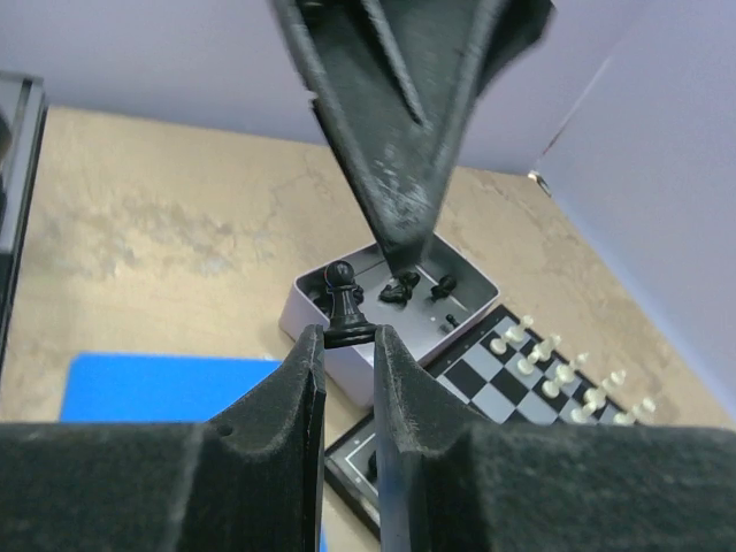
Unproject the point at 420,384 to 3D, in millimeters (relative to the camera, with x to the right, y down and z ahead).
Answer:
(10, 21, 97)

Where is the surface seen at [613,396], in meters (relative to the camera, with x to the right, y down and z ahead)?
(0.256, 0.125, 0.522)

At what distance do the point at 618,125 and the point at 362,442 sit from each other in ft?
2.078

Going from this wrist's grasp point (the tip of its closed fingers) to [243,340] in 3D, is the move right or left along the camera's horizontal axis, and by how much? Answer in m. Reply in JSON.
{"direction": "left", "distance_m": 0.096}

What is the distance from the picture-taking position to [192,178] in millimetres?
523

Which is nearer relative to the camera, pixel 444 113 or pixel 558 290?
pixel 444 113

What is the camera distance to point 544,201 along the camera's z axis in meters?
0.796

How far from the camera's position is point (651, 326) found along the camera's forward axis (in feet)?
2.137

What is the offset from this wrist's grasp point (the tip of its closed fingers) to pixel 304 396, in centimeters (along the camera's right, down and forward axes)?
(-0.6, 0.4, -5.9)

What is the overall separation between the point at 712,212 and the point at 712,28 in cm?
23.0

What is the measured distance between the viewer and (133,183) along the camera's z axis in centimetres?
48.5

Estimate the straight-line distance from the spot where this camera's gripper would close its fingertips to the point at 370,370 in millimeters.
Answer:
227

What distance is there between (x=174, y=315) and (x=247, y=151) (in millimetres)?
271

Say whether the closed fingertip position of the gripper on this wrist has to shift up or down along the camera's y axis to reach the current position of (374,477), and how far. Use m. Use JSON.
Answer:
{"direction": "down", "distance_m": 0.122}

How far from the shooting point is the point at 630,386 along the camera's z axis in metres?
0.546

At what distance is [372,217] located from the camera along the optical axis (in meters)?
0.147

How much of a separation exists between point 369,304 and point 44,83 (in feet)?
1.416

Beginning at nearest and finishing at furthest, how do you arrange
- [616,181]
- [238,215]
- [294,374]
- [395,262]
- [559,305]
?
1. [294,374]
2. [395,262]
3. [238,215]
4. [559,305]
5. [616,181]

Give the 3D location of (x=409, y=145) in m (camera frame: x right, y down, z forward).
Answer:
(0.012, -0.038, 0.146)

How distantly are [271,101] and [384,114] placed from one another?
530 millimetres

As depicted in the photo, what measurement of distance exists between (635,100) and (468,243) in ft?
1.123

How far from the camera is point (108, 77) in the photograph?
1.805 feet

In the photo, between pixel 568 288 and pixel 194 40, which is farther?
pixel 568 288

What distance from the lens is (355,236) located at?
1.823ft

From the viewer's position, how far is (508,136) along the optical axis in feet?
2.631

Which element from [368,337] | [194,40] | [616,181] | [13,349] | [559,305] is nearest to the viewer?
[368,337]
